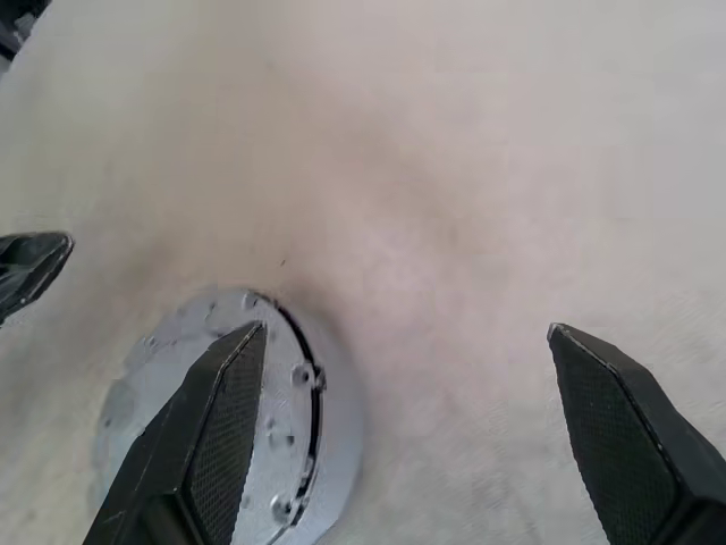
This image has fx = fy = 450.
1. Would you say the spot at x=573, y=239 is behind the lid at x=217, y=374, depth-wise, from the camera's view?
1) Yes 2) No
1
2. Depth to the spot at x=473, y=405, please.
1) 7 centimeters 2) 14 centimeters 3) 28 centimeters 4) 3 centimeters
2
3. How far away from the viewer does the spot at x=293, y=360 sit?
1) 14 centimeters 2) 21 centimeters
1
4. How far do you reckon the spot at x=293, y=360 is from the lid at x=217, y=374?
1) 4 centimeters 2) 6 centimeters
2
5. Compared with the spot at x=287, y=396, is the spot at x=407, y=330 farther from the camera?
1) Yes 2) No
1
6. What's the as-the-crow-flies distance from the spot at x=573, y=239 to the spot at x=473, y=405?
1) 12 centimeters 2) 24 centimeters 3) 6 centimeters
3
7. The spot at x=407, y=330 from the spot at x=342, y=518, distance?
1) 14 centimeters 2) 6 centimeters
2
